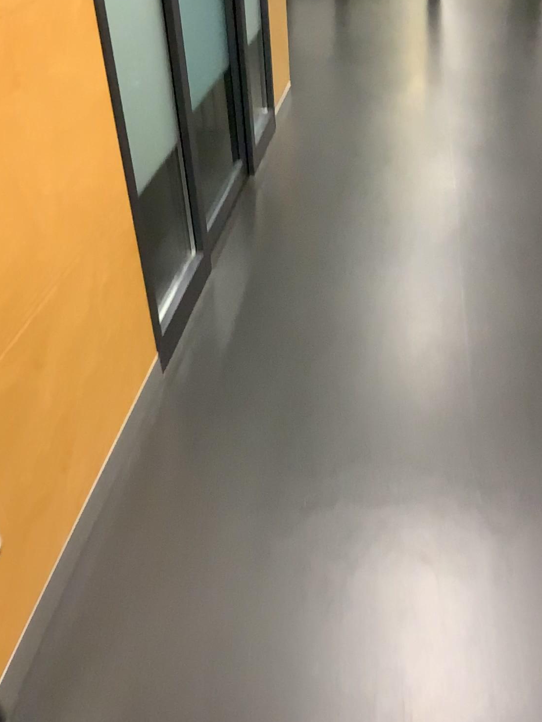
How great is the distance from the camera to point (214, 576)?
5.53 feet

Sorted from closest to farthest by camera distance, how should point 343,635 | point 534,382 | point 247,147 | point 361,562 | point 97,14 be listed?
point 343,635 < point 361,562 < point 97,14 < point 534,382 < point 247,147

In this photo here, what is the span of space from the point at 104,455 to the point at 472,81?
3.44m

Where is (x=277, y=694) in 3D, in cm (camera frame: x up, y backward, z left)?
(-61, -145, -1)

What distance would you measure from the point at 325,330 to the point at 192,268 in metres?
0.58

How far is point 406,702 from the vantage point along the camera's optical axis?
4.67ft

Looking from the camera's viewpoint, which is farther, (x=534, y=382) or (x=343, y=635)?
(x=534, y=382)

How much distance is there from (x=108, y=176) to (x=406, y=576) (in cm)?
113

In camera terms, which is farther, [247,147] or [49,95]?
[247,147]

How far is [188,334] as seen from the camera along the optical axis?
250 cm

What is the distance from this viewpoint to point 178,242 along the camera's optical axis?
2.44 metres

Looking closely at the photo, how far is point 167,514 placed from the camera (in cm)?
183

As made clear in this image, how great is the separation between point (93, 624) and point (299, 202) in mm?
2105

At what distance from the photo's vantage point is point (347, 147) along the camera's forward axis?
372cm

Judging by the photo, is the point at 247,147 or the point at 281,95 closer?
the point at 247,147

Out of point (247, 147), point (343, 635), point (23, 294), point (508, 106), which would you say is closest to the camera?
point (23, 294)

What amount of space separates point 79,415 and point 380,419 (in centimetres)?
78

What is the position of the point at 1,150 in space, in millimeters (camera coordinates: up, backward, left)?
(359, -1338, 460)

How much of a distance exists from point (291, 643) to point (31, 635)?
51 centimetres

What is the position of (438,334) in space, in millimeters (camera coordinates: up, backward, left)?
(81, -2358, -510)

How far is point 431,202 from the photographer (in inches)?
125

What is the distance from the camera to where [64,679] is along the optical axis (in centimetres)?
152

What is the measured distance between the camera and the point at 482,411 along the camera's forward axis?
6.74ft
